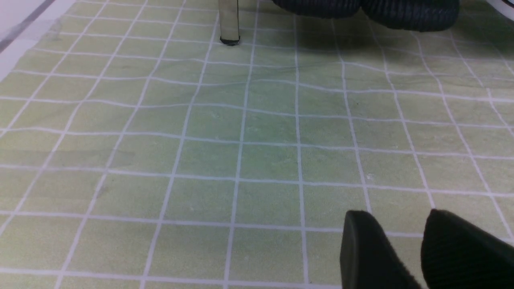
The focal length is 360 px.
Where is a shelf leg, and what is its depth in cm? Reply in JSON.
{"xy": [228, 20], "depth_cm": 40.7}
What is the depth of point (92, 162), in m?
0.282
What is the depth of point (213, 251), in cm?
23.1
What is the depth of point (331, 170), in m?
0.287
